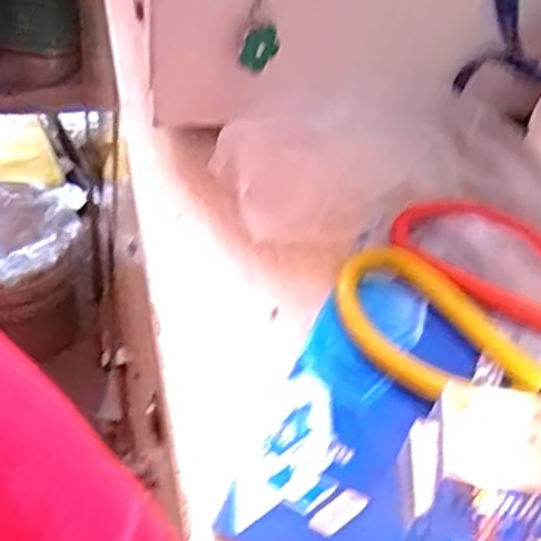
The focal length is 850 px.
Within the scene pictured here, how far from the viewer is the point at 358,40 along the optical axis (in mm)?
358

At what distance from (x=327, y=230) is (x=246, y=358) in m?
0.069

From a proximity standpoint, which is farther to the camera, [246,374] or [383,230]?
[383,230]

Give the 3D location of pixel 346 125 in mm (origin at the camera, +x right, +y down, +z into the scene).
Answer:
(31, -61, 363)

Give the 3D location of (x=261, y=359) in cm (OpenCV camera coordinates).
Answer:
(-0.4, 3.5, 32.9)

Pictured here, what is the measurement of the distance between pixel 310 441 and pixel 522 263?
122mm

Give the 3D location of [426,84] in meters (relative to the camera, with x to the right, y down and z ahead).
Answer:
(0.066, -0.079, 0.372)

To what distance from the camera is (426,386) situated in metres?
0.321

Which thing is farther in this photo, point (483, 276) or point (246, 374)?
point (483, 276)

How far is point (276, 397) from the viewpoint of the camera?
0.316 m

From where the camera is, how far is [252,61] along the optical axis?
0.369 meters

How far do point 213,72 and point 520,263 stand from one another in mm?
152

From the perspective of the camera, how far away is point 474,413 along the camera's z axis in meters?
0.266

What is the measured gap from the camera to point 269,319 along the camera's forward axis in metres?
0.342

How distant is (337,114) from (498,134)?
7.8 centimetres

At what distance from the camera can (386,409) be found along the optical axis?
12.56 inches

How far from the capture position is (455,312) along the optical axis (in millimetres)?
347

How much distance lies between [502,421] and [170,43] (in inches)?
8.28

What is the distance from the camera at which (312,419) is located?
1.010 feet

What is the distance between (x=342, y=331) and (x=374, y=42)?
12.2cm
